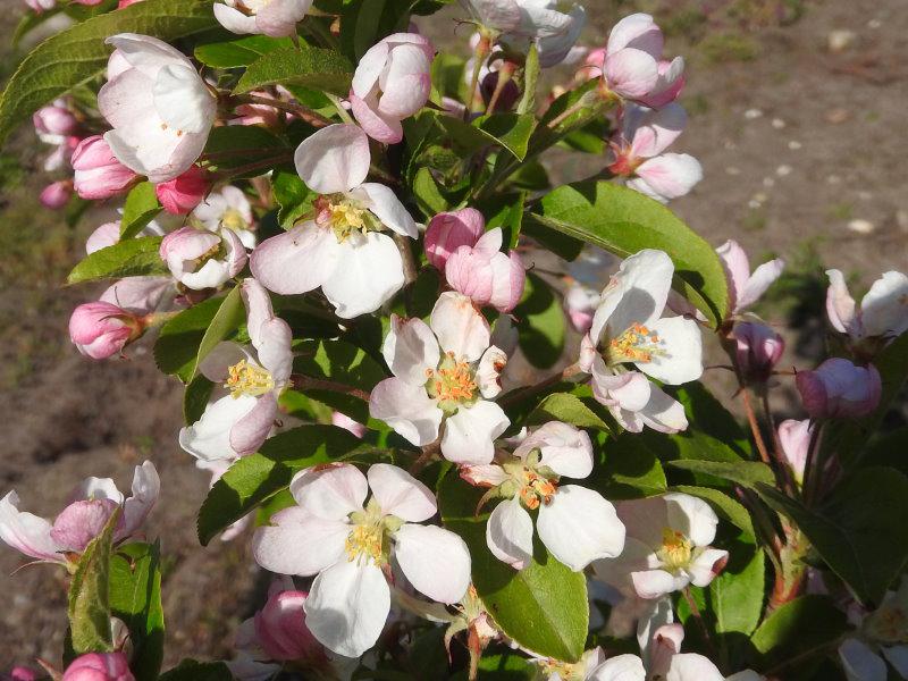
The real-world width of the open blossom facing camera at column 360, row 549 is close to 4 cm.
From one end to the other, the bud with pink tips at column 392, row 84 is roughly 2 cm.
Of the bud with pink tips at column 392, row 84 and the pink flower bud at column 839, row 389, the one nearer the lens is the bud with pink tips.
